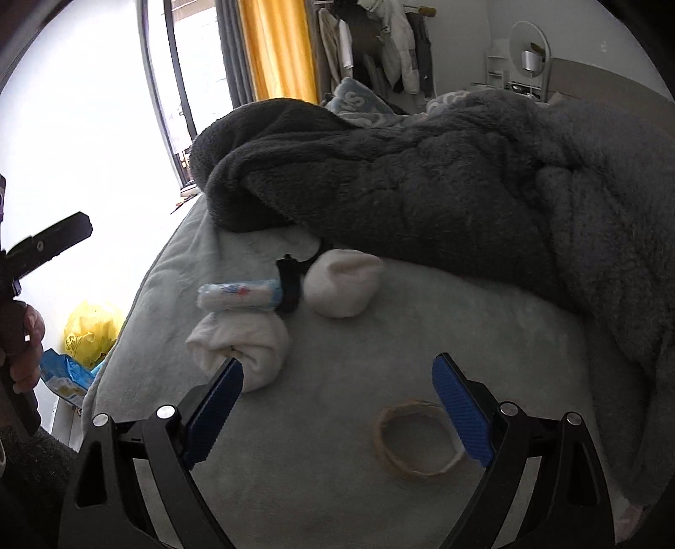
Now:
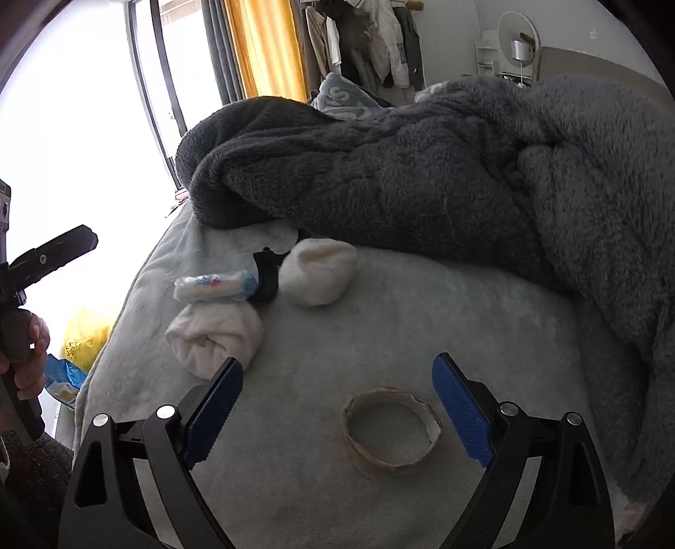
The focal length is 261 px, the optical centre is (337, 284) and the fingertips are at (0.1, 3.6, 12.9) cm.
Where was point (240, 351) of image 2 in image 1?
[270, 363]
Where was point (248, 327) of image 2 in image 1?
[278, 339]
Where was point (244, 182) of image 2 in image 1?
[266, 186]
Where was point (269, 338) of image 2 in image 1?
[295, 349]
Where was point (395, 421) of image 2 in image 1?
[426, 433]
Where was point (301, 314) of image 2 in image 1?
[326, 326]
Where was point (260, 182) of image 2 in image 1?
[282, 188]
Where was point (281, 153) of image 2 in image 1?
[304, 159]
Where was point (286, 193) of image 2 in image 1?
[308, 200]
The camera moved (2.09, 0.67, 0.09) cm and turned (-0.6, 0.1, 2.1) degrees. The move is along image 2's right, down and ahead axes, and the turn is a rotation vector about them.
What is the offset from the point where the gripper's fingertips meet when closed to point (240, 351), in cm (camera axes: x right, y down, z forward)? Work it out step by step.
Same point in image 1: (270, 363)
Lens distortion: too large to triangulate
Depth ≈ 15.2 cm
Right of the camera ≈ -6.1 cm
Down from the camera ≈ 4.2 cm
Offset = (right, down, depth) - fingertips = (-6.1, 4.2, 15.2) - (0.1, 3.6, 12.9) = (-6.2, 0.6, 2.3) cm
Is that point where the fingertips would close? no
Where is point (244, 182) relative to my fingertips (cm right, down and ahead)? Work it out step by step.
Same point in image 1: (266, 186)
Lens distortion: too large to triangulate
Depth ≈ 26.2 cm
Right of the camera ≈ -10.4 cm
Down from the camera ≈ -11.4 cm
Offset = (right, down, depth) - fingertips = (-10.4, -11.4, 26.2) - (0.1, 3.6, 12.9) = (-10.5, -15.0, 13.3) cm
Is that point where the fingertips would close? no
